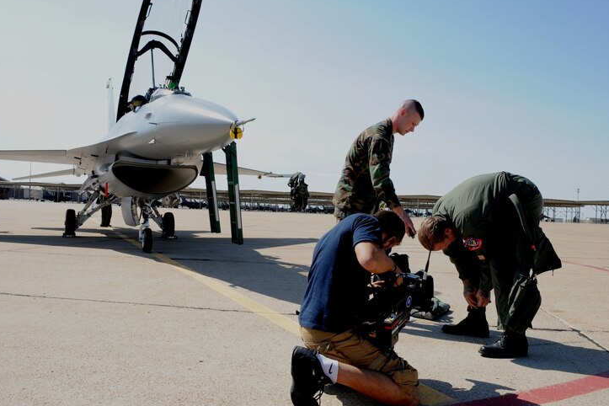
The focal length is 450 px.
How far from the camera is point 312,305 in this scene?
2.60 meters

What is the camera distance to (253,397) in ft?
8.13

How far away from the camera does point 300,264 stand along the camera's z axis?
779 centimetres

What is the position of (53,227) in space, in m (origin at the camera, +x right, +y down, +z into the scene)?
(-8.49, 0.81, 15.17)

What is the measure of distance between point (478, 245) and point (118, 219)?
2347 cm

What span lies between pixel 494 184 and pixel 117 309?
3.53 meters

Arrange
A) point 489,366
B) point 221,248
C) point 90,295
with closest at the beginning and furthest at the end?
1. point 489,366
2. point 90,295
3. point 221,248

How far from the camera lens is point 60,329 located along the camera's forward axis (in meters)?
3.52

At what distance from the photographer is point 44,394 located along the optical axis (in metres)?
2.39

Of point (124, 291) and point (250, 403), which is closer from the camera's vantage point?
point (250, 403)

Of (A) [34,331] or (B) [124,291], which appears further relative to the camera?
(B) [124,291]

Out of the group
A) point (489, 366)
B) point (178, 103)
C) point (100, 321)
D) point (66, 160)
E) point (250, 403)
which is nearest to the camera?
point (250, 403)

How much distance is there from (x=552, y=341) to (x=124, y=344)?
11.3 feet

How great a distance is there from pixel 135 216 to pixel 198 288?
7744 mm

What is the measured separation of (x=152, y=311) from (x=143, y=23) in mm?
7816

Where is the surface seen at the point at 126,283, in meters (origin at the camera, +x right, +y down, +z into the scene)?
(-2.18, 0.99, 5.51)

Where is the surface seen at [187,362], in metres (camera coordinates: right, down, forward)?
(-0.77, 1.04, 2.94)

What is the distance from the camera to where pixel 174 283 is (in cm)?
563

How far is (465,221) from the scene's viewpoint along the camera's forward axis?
11.5ft

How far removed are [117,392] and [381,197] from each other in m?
2.45

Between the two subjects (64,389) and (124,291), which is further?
(124,291)

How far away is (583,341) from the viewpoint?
3795mm

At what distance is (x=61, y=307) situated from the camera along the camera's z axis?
4.19 meters
